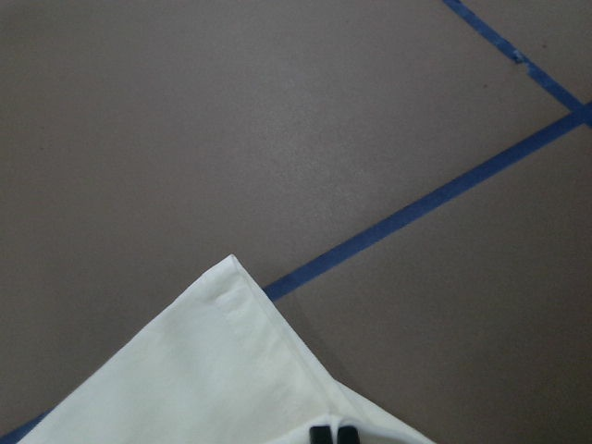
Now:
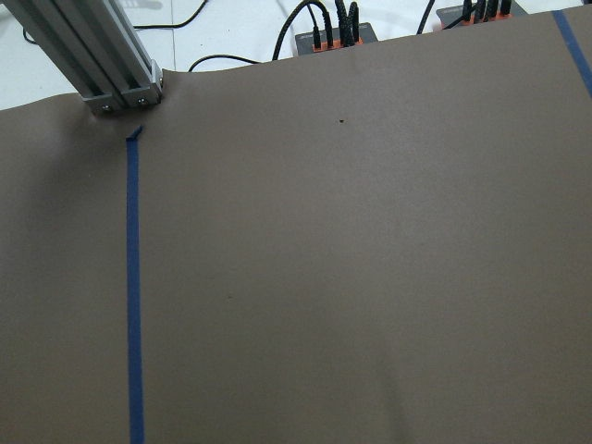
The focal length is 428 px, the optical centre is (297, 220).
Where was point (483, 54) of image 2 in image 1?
out of view
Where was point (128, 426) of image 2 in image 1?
out of view
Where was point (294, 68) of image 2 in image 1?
out of view
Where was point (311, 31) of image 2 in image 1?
out of view
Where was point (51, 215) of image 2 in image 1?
out of view
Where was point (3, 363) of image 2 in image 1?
out of view
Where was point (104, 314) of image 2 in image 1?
out of view
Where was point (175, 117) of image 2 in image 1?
out of view
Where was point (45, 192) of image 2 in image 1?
out of view
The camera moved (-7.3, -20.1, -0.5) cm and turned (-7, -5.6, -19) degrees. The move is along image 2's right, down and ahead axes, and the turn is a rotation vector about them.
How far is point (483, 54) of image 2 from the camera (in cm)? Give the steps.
Same point in image 1: out of view, so can't triangulate
Depth ≈ 38.6 cm
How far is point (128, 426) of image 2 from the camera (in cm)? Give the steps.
Same point in image 1: out of view, so can't triangulate
Depth ≈ 29.5 cm
